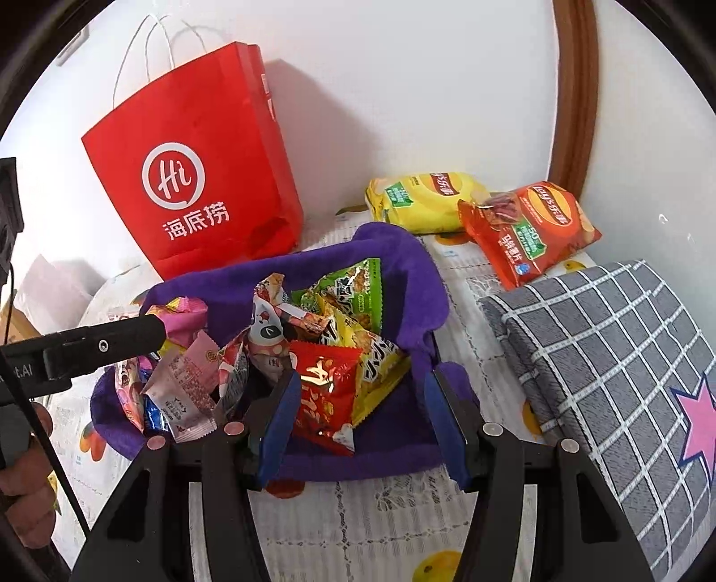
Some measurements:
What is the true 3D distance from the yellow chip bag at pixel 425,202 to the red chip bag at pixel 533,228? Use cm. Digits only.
13.2
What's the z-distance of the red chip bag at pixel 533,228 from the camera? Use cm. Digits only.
24.7
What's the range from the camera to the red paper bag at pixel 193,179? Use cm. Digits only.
23.5
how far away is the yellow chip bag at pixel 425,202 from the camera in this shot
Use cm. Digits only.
31.4
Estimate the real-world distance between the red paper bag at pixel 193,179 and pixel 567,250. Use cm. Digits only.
42.7
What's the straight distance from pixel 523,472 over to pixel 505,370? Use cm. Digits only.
16.3
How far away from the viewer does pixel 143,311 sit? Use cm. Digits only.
26.1
